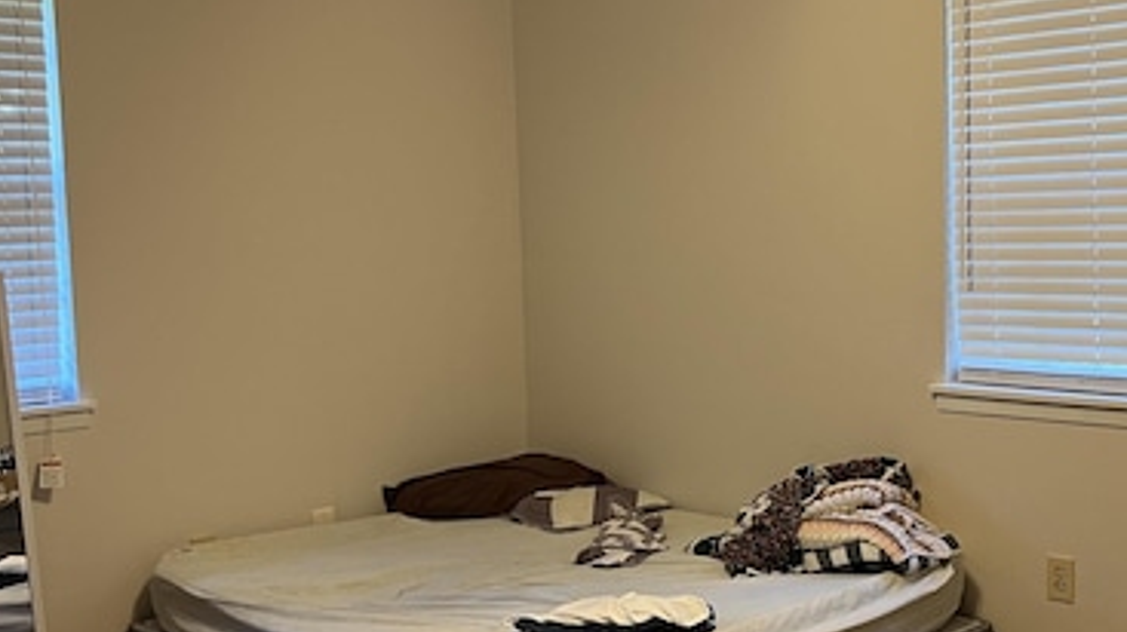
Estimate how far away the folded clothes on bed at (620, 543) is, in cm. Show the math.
Edge pixels: (574, 557), (667, 541)
Physical span ~ 26.3 cm
Apparent span = sqrt((667 - 574)**2 + (557 - 541)**2) = 94 px
Focal length ~ 1430 px
Distance from the camera = focal length * physical span / apparent span = 1430 * 26.3 / 94 = 400.1 cm
